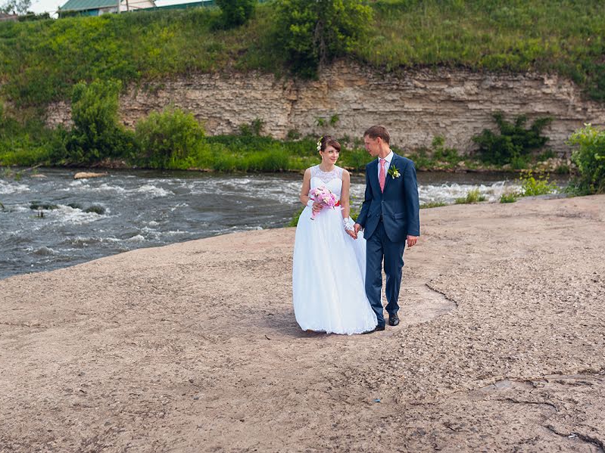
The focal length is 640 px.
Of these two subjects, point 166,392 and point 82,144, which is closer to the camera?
point 166,392

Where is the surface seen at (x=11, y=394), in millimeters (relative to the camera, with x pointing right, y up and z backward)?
(-2287, -1322, -5042)

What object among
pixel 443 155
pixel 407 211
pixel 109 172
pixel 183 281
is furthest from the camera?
pixel 443 155

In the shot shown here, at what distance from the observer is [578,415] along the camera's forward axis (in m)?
4.07

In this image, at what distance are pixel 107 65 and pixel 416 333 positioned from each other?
43.6 meters

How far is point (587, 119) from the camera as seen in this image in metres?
36.3

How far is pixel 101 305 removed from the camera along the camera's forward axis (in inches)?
319

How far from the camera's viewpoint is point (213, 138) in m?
40.2

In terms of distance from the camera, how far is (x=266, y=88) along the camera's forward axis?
41.3 meters

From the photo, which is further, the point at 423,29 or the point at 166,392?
the point at 423,29

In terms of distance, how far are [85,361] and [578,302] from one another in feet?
16.0

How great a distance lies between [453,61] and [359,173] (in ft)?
33.7

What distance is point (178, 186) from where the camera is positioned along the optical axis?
1009 inches

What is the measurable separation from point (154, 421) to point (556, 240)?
804 centimetres

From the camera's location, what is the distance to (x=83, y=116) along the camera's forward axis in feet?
111

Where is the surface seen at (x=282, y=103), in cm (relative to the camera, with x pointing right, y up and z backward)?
(-125, 780, -4093)

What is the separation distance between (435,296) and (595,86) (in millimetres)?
33654

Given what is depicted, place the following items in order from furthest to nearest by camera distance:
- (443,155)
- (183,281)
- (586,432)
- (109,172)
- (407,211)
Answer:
1. (443,155)
2. (109,172)
3. (183,281)
4. (407,211)
5. (586,432)

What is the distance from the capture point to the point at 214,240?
42.9ft

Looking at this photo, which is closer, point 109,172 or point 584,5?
point 109,172

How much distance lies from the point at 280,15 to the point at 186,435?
38.6m

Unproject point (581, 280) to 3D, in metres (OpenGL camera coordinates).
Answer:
(3.26, -0.64, -7.56)

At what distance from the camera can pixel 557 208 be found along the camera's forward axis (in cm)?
1418
